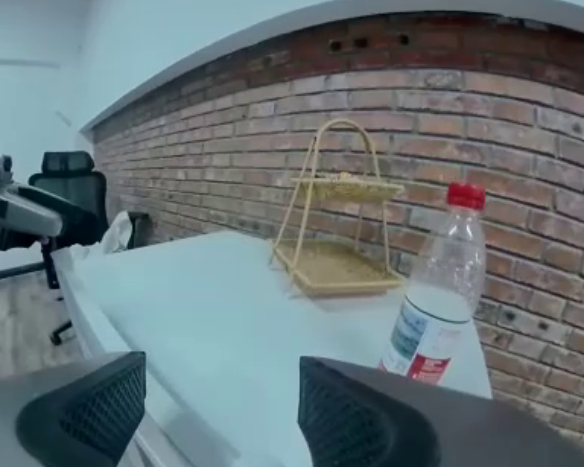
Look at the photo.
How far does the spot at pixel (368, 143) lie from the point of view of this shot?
48.8 centimeters.
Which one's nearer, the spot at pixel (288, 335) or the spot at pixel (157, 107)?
The spot at pixel (288, 335) is closer.
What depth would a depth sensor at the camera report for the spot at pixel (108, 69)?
About 104.1 centimeters from the camera.
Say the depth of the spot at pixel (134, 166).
123.1 centimeters.
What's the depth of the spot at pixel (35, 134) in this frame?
I'd say 119.6 centimeters.
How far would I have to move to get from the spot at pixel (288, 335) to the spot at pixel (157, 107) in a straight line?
approx 132.1 centimeters
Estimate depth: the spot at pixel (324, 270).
The spot at pixel (324, 270) sits about 54.0 centimeters away.
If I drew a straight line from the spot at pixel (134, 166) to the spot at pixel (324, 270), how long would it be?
Just about 138.0 centimeters.
